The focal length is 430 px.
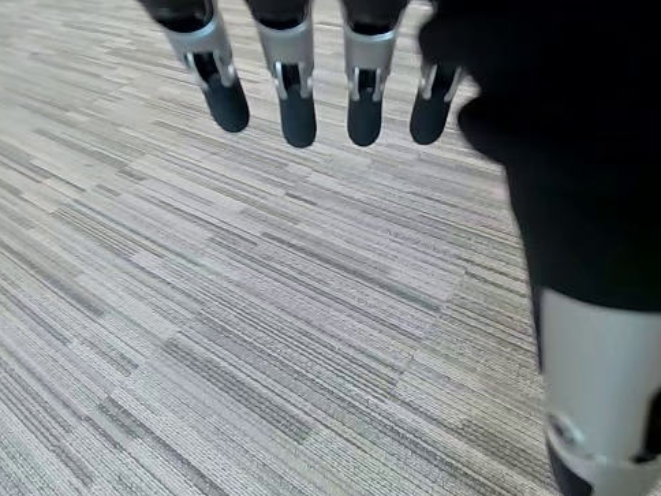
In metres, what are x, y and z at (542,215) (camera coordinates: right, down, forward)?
(0.042, -0.006, 0.084)

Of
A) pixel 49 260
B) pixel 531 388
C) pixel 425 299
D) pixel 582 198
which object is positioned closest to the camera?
pixel 582 198

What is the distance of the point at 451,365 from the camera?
2.036ft

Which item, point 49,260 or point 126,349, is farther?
point 49,260

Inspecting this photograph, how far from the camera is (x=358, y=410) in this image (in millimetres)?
590

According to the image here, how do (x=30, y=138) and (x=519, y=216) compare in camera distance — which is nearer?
(x=519, y=216)

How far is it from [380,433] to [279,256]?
39.5cm

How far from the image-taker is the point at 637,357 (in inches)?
3.47

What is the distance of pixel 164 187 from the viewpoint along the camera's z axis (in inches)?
40.96

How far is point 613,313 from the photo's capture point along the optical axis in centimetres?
8.6

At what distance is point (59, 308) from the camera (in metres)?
0.81

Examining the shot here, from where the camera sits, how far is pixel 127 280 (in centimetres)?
84.0

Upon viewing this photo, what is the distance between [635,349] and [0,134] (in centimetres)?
165.9

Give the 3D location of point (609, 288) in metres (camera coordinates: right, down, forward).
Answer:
(0.056, 0.008, 0.084)

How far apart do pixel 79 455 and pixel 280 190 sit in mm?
616

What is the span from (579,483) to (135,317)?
0.79 metres

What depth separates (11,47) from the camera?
185.7 cm

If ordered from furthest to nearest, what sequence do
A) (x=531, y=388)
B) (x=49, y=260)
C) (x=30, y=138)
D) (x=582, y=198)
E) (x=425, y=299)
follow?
(x=30, y=138) → (x=49, y=260) → (x=425, y=299) → (x=531, y=388) → (x=582, y=198)

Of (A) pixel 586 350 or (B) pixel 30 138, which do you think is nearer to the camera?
(A) pixel 586 350

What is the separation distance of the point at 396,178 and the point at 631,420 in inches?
34.58

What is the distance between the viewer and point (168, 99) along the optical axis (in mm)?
1361

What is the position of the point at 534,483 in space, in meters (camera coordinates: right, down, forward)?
(0.249, 0.287, 0.494)

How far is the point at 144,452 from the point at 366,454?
1.031ft
